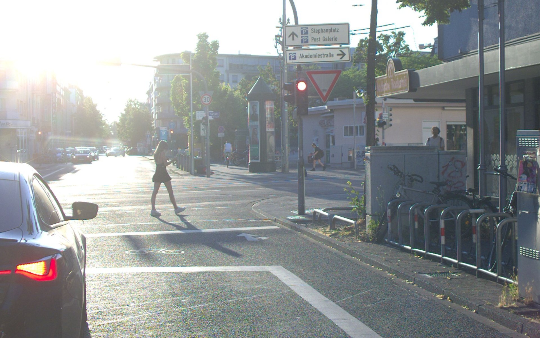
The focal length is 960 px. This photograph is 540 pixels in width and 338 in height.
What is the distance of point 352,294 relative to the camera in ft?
34.3

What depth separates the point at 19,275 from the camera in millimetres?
4728

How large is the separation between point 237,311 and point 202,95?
51253 millimetres

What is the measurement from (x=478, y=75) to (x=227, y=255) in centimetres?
768

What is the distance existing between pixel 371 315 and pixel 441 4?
32.1ft

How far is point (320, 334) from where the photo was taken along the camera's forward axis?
818 cm

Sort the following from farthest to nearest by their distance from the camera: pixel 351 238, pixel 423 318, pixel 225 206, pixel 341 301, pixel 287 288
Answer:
pixel 225 206 → pixel 351 238 → pixel 287 288 → pixel 341 301 → pixel 423 318

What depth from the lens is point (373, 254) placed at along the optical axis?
45.1ft

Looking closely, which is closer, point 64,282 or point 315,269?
point 64,282

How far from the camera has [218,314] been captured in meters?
9.11

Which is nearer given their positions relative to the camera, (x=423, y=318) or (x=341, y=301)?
(x=423, y=318)

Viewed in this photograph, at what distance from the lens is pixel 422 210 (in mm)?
15242

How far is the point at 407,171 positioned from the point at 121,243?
4.77 meters

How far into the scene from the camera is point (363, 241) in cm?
1554

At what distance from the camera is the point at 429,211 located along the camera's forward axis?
15.3 meters

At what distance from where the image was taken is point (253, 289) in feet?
35.1

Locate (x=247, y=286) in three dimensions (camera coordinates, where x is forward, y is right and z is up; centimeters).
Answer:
(1100, -23, -137)

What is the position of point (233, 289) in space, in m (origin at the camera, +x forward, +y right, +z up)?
(10.68, -0.38, -1.37)

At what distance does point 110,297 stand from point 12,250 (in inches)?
214

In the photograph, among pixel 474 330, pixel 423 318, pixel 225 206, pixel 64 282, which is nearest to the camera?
pixel 64 282

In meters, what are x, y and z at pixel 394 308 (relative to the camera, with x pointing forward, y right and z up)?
(9.53, 1.25, -1.40)

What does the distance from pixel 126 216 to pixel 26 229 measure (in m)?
17.5

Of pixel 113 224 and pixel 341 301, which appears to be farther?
pixel 113 224
